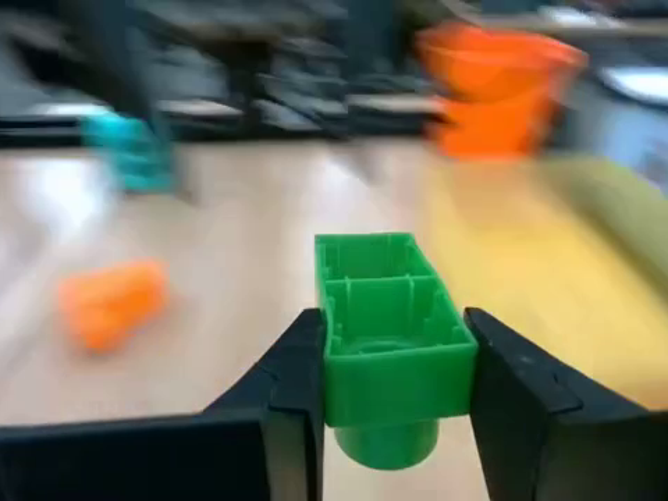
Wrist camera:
Question: What's the distance to the green plastic building brick at column 390, row 334 from the camera position?
Answer: 11.1 centimetres

Question: what depth is pixel column 661, row 164 at
Answer: 178.5 centimetres

Question: Compute the depth of pixel column 386, row 465 in camera coordinates.
Answer: 10.0 centimetres

Question: What distance separates pixel column 582, row 468 from the camera?
Answer: 5.4 centimetres

Question: Is pixel column 589, row 315 farther from the camera than pixel column 411, row 127? Write 1 for yes and 0 for no.
Answer: 0

